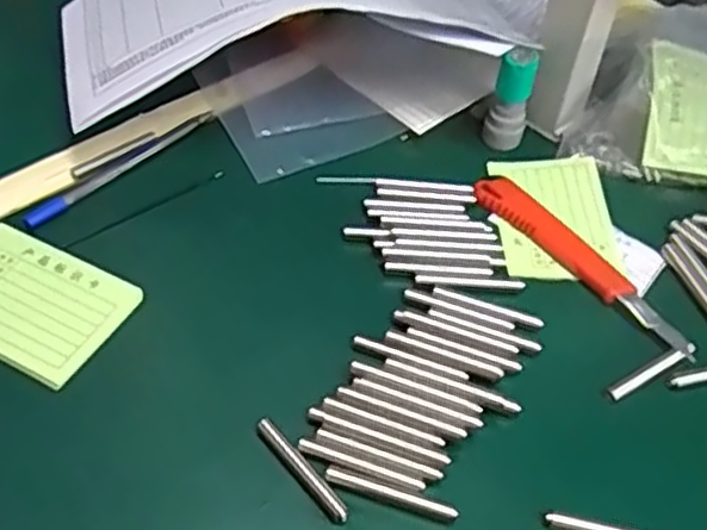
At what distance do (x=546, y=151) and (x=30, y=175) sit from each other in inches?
12.80

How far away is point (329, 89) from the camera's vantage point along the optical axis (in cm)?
56.2

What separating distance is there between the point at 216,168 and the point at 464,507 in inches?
10.07

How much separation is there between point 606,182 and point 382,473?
9.95 inches

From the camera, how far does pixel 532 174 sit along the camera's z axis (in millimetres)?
515

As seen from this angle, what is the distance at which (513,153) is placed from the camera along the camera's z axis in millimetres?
535

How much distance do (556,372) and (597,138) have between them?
189 millimetres

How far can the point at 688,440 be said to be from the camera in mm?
392

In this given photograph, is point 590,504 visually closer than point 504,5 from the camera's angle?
Yes

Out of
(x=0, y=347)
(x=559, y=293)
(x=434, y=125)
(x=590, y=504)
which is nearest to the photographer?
(x=590, y=504)

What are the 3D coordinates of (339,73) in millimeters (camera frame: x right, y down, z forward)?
(-10, -134, 572)

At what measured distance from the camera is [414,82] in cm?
54.9

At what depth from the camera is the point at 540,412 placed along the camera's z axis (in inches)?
15.50

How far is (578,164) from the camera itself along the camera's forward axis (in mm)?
521

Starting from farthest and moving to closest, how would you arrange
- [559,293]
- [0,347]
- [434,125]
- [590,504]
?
[434,125], [559,293], [0,347], [590,504]

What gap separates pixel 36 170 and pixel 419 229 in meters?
0.232

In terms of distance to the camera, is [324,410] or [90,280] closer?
[324,410]

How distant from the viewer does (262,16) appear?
0.460m

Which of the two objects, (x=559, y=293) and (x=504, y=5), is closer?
(x=559, y=293)

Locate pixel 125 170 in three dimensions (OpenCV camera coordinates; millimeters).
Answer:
(-140, -58, 497)

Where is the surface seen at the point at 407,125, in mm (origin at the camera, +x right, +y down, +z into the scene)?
(34, -90, 531)

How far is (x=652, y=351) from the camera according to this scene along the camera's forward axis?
16.70 inches

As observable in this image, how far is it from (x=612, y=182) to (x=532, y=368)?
0.163 m
